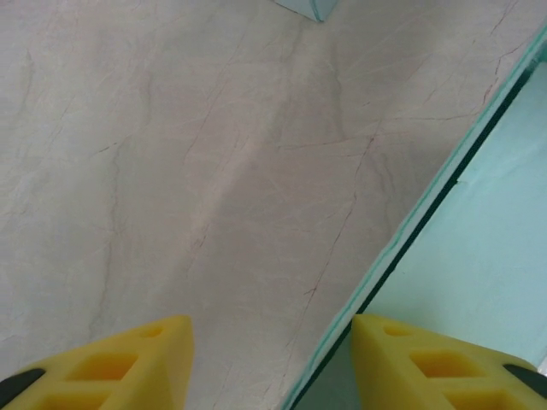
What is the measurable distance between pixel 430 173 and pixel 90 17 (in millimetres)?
303

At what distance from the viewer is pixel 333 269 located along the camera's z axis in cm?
19.8

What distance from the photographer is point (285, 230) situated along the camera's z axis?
0.210 meters

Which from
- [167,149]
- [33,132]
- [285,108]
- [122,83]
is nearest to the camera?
[285,108]

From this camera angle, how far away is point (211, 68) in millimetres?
244

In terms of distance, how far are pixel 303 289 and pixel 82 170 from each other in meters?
0.197

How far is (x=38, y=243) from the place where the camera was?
0.268 meters

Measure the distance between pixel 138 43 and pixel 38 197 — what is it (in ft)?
0.494

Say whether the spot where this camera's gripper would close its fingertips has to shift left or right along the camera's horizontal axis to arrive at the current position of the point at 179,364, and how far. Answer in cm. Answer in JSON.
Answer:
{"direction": "left", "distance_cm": 2.3}

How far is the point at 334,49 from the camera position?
0.716ft

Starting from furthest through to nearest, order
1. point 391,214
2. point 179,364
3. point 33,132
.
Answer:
point 33,132
point 391,214
point 179,364

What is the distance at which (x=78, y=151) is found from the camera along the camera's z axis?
269 mm

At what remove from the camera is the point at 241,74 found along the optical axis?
0.236 meters

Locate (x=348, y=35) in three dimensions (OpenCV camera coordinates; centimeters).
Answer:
(5.2, -11.1, 21.7)

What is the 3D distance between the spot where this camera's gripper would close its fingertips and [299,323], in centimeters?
11.4

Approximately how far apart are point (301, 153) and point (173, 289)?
12.4 centimetres

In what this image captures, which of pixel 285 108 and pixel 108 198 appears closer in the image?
pixel 285 108

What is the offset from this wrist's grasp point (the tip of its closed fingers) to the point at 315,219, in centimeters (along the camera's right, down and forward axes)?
(2.8, -2.7, 11.3)

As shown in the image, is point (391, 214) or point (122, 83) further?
point (122, 83)

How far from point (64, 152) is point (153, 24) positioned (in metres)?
0.127

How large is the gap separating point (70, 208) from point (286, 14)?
0.219 meters

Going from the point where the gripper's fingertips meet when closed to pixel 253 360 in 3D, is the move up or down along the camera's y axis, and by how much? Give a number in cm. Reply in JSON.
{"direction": "down", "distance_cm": 5.9}

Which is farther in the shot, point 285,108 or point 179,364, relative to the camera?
point 285,108

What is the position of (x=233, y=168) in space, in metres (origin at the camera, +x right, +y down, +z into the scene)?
(-0.024, -0.025, 0.227)

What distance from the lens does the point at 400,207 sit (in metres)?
0.193

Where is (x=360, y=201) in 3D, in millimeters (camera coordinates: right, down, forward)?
(54, -3, 200)

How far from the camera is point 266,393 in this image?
19.9 centimetres
